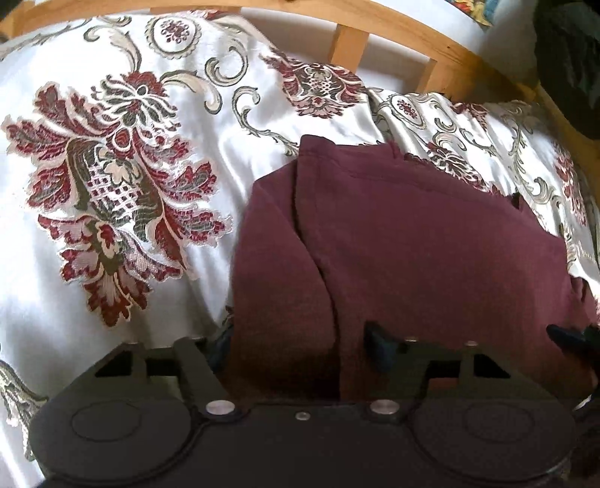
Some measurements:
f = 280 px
Q1. Can you measure the point at (115, 87) to the point at (191, 86)? Measure in m.
A1. 0.075 meters.

Q2. Can you measure the point at (356, 19) to the point at (149, 306)? Measure in m.
A2. 0.418 meters.

Q3. Can you measure the point at (87, 243) to the point at (213, 34)? Measure in m.
A3. 0.261 meters.

Q4. Please report the distance between the lens and the point at (356, 19). Measure in m.
A4. 0.280 meters.

Q5. For this image, is the camera closer to the point at (115, 87) or not, when compared with the point at (87, 243)? Write 1 for yes and 0 for no.
A5. 0

Q6. Of the point at (213, 34) and the point at (151, 237), which is a longer way from the camera?
A6. The point at (213, 34).

